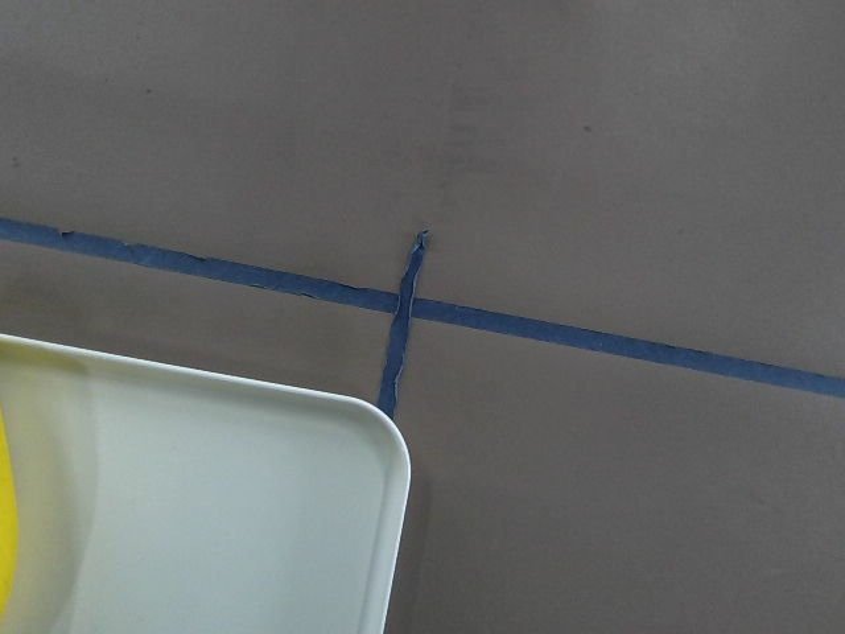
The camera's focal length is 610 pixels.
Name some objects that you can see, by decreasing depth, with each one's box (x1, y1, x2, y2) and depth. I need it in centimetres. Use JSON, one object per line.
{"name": "white plastic tray", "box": [0, 335, 409, 634], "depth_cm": 27.9}
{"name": "yellow object", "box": [0, 412, 18, 614], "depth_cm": 26.3}

